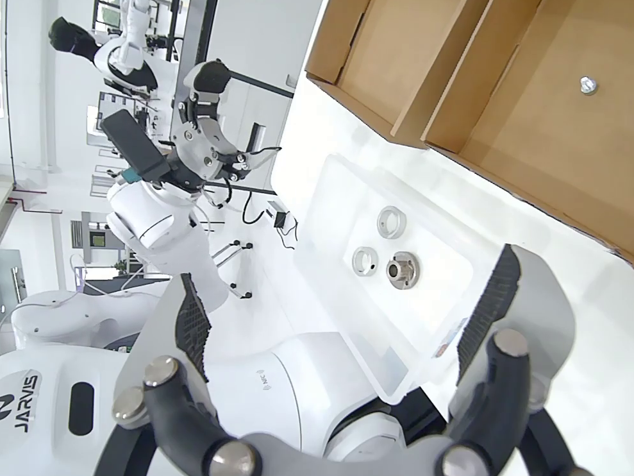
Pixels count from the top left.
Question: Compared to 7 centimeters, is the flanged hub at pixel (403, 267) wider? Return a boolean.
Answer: false

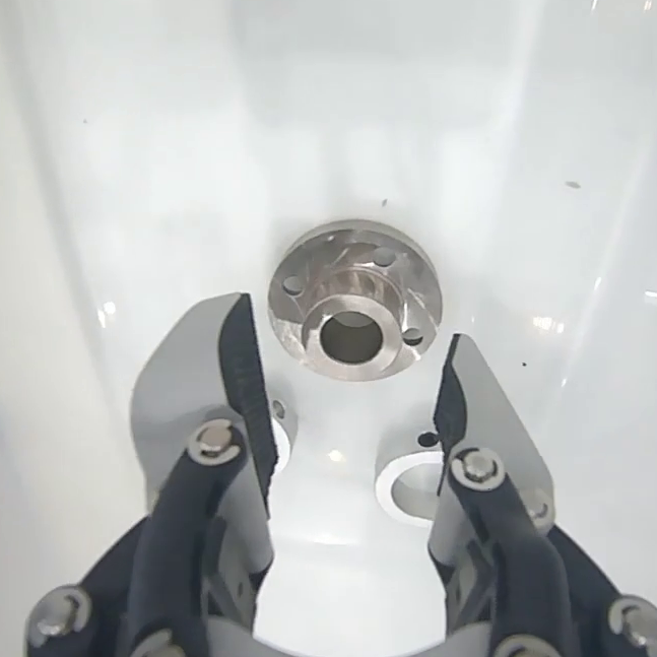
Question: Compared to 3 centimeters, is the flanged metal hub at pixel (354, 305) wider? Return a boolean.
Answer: true

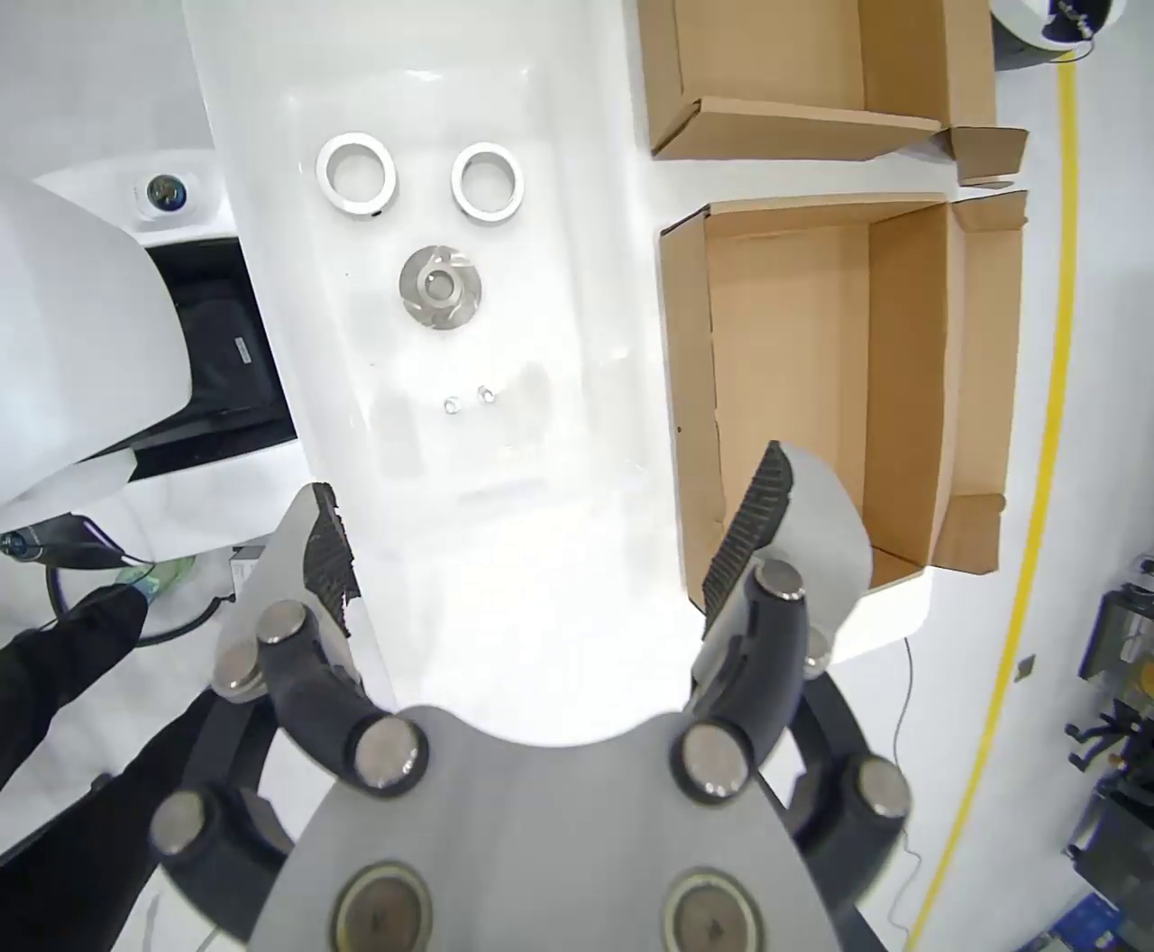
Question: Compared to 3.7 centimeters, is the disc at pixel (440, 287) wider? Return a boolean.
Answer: true

